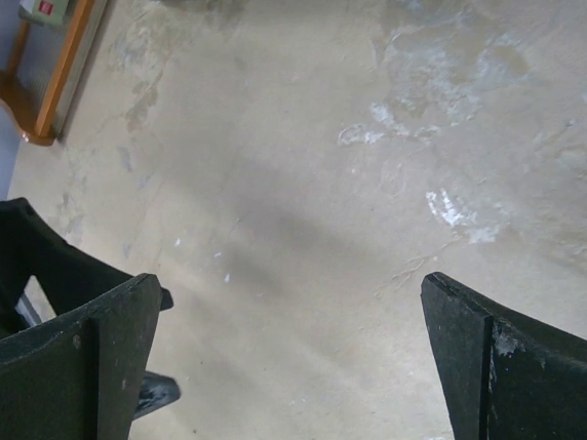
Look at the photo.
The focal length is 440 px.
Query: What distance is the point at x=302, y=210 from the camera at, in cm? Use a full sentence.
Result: The distance from the camera to the point at x=302, y=210 is 31.1 centimeters.
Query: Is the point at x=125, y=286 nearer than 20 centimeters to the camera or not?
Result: Yes.
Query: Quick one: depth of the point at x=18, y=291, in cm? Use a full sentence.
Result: From where the picture was taken, the point at x=18, y=291 is about 26.2 centimeters away.
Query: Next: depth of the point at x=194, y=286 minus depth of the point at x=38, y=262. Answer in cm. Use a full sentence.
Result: Seen from the camera, the point at x=194, y=286 lies further off than the point at x=38, y=262 by about 9.9 centimeters.
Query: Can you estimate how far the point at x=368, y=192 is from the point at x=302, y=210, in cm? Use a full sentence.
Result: From the point at x=302, y=210 to the point at x=368, y=192 it is 5.4 centimeters.
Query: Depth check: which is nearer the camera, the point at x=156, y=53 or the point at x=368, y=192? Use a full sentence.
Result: Comparing how far the point at x=156, y=53 and the point at x=368, y=192 are from the camera, the nearer is the point at x=368, y=192.
